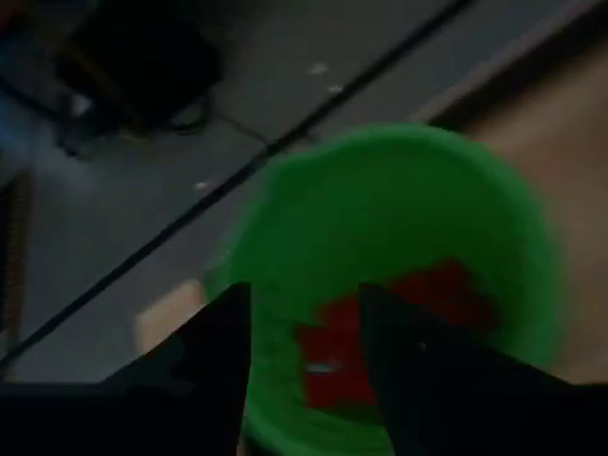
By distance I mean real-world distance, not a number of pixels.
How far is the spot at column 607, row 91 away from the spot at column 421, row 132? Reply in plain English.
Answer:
They're about 7.5 inches apart.
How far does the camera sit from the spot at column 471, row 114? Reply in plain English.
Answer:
Depth: 13.7 inches.
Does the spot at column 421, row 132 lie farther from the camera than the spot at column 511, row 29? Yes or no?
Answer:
No.
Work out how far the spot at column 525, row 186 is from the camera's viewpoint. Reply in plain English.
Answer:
Maybe 6.7 inches.
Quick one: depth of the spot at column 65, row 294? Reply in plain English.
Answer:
Somewhere near 80.8 inches.
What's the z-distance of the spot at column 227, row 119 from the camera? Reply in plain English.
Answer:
Approximately 75.4 inches.
